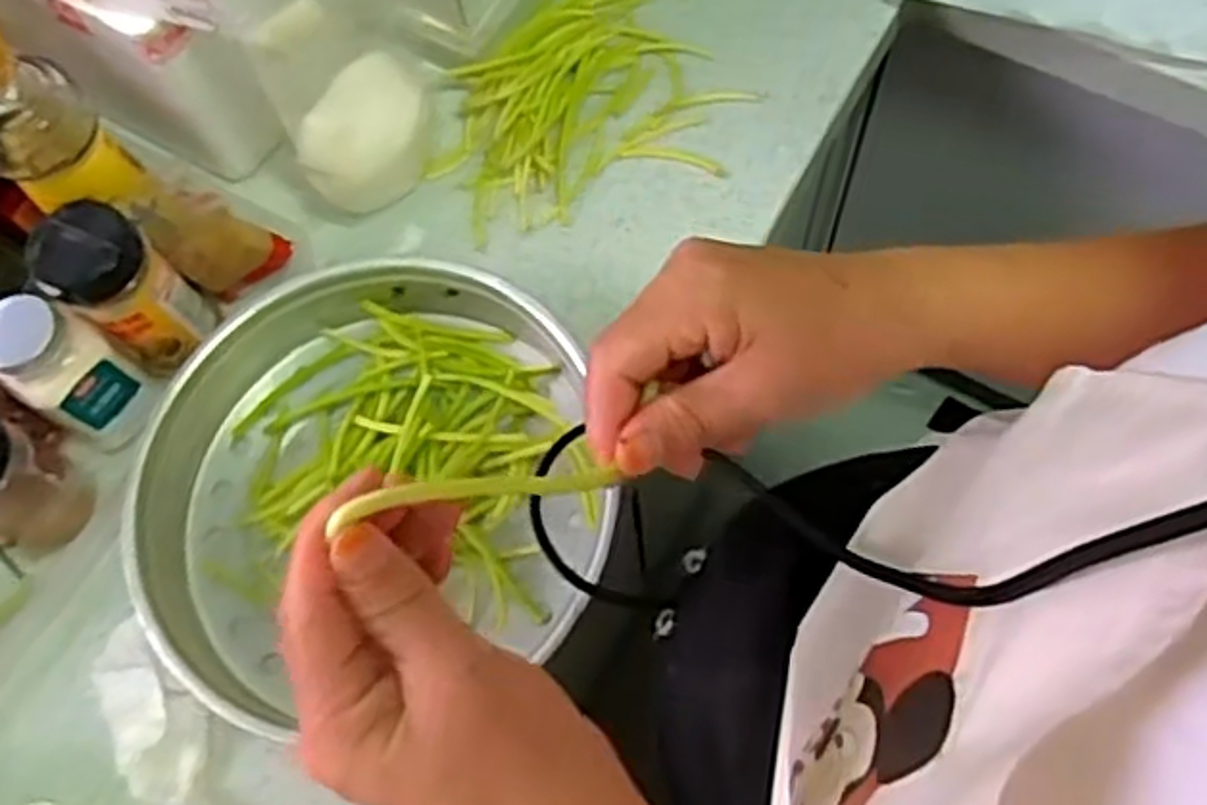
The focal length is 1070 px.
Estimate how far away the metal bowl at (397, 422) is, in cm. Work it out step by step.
Edges: (293, 279), (290, 738)
True span ≈ 26.0 cm
Span in the image = √((293 − 290)² + (738 − 279)²) = 459 px
Distance from the camera = focal length × true span ÷ span in the image = 1070 × 26.0 ÷ 459 = 60.6 cm
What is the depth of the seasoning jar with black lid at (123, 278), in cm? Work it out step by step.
Edges: (41, 221), (199, 348)
True span ≈ 11.4 cm
Span in the image = √((199 − 41)² + (348 − 221)²) = 203 px
Distance from the camera = focal length × true span ÷ span in the image = 1070 × 11.4 ÷ 203 = 60.1 cm
